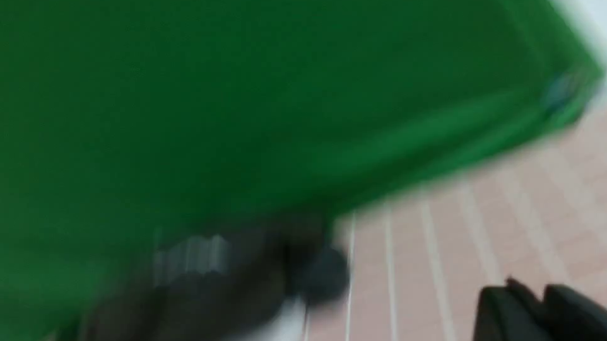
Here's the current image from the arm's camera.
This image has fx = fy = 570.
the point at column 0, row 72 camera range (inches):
28.1
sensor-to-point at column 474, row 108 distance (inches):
26.0
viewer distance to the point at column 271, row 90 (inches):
27.1
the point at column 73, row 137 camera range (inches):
29.8
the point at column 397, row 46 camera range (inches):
25.2
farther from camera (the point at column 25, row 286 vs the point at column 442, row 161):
point at column 25, row 286
